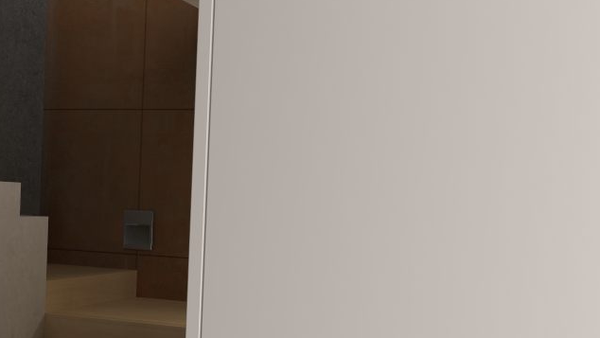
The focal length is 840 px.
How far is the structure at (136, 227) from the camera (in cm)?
565.2
